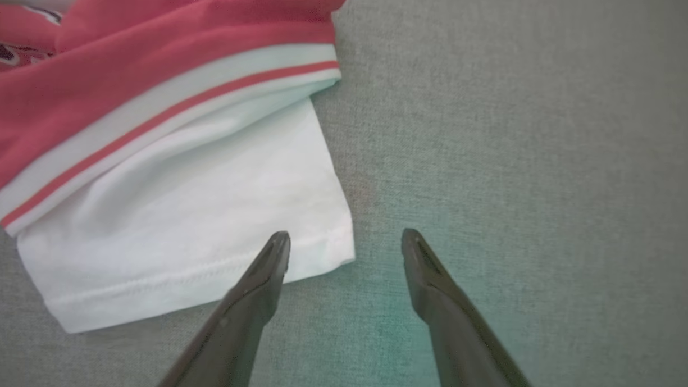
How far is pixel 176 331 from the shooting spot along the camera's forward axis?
4.53 inches

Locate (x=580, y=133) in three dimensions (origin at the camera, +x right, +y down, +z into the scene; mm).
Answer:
(133, -34, 156)

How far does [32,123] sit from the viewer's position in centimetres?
10.4

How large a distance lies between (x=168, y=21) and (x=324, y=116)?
0.070 metres

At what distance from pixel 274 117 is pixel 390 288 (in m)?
0.098

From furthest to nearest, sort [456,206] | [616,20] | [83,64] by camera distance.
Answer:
[616,20] → [456,206] → [83,64]

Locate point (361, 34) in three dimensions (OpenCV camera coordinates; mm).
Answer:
(9, -84, 152)

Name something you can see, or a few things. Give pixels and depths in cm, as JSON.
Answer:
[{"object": "white sleeve", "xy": [178, 205], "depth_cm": 12.1}]

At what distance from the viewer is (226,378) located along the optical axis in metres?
0.057

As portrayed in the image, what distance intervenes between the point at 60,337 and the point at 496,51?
26.1 centimetres

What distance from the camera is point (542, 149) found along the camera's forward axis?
0.150 metres

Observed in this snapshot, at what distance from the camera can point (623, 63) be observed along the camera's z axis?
17.8 cm

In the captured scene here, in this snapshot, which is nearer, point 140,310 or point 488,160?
point 140,310

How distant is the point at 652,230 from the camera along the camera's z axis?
14.9 centimetres

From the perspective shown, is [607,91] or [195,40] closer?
[195,40]

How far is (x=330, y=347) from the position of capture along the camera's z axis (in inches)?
4.74

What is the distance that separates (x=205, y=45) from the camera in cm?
10.7

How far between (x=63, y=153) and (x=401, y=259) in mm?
152
